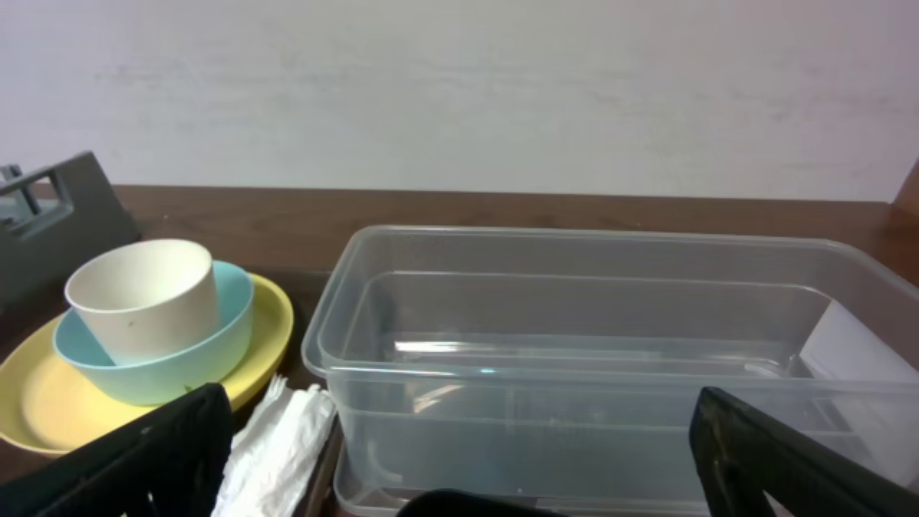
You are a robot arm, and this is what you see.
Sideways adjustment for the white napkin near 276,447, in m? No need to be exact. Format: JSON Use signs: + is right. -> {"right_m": -0.10}
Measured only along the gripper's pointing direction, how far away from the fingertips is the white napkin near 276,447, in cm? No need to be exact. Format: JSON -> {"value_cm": 11}
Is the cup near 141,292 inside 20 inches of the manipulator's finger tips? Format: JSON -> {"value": true}
